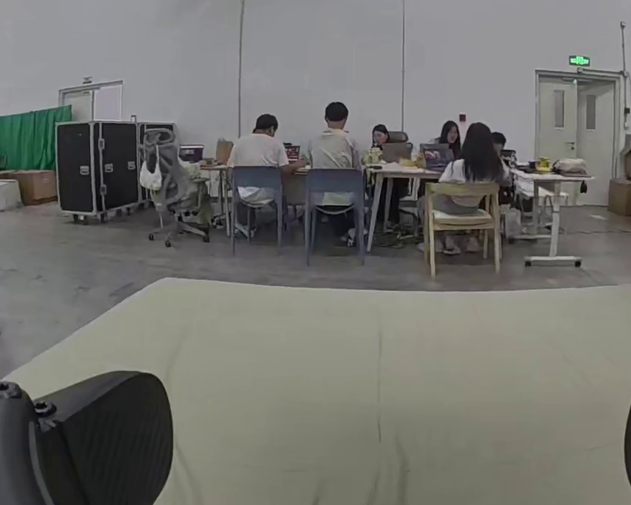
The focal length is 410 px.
Query: Which object lies further away from the lens, the point at x=153, y=175 or the point at x=443, y=47?
Result: point at x=443, y=47
Query: Which object lies further away from the lens, the point at x=345, y=76 or the point at x=168, y=219?
Result: point at x=345, y=76
Query: Which object lies further away from the lens, the point at x=538, y=146 or the point at x=124, y=233?
Result: point at x=538, y=146
